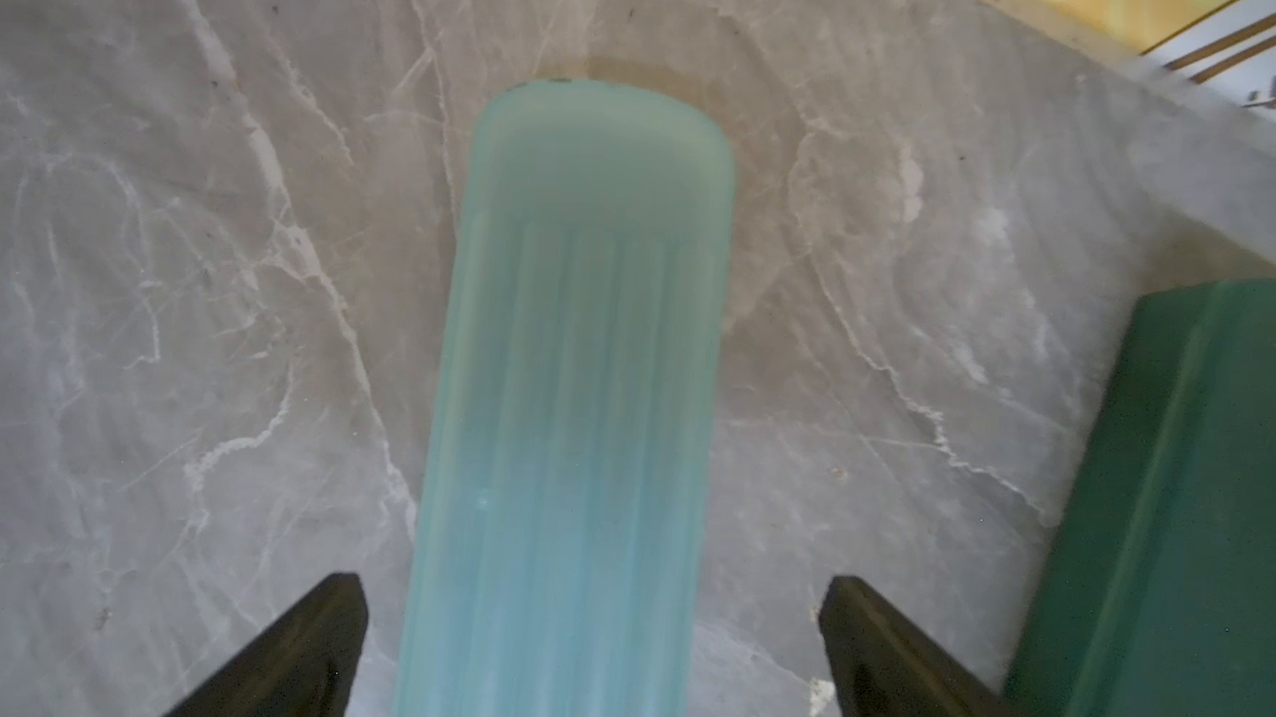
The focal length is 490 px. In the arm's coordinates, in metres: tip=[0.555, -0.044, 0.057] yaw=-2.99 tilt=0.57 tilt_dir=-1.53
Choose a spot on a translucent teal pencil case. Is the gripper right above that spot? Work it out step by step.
Translucent teal pencil case: pixel (579, 395)
Going straight down, the gripper lands at: (574, 527)
Error right in the picture ≈ 0.001 m
Error up in the picture ≈ 0.036 m
Picture right, in the arm's axes = (cos(yaw), sin(yaw)) = (cos(-2.99), sin(-2.99)) = (-0.989, -0.151)
Picture up, in the arm's axes = (-sin(yaw), cos(yaw)) = (0.151, -0.989)
Move = error right * picture right + error up * picture up = 0.001 * (-0.989, -0.151) + 0.036 * (0.151, -0.989) = (0.004, -0.036) m
Target = tip + move = (0.555, -0.044) + (0.004, -0.036) = (0.559, -0.080) m
Distance to move = sqrt(0.004^2 + (-0.036)^2) = 0.036 m
Lined up (within 0.02 m)? 0.036 >= 0.02, so no
